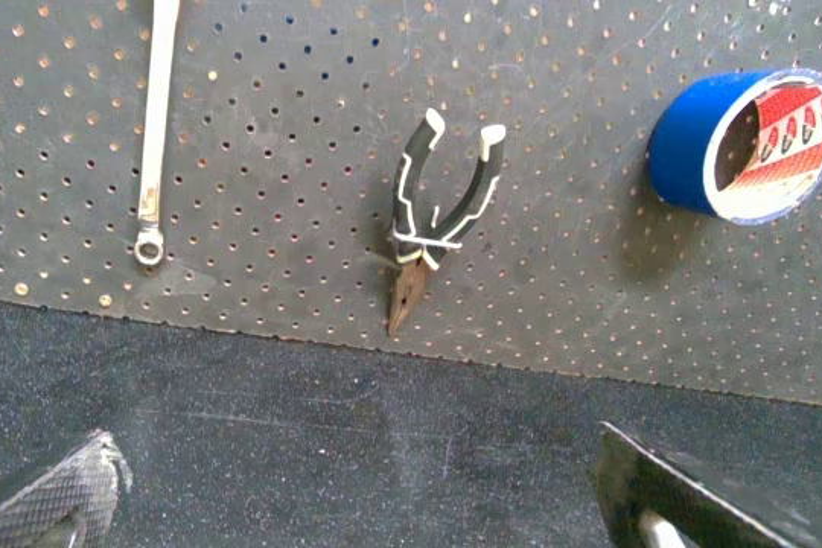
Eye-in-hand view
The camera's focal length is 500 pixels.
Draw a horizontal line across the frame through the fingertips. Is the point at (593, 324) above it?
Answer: yes
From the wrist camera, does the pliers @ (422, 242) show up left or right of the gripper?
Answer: right
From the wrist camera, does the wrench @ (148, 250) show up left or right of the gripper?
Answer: left
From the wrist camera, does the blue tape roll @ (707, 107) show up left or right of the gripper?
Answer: right
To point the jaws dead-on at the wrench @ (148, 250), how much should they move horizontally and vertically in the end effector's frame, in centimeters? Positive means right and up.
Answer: [-14.5, -5.8]
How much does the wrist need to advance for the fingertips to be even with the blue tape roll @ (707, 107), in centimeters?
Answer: 26.9
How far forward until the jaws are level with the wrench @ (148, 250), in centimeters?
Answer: 22.3
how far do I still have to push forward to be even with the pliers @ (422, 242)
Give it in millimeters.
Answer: 236
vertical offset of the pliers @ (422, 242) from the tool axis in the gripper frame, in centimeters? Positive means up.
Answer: -5.3
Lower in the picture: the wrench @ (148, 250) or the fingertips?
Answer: the fingertips
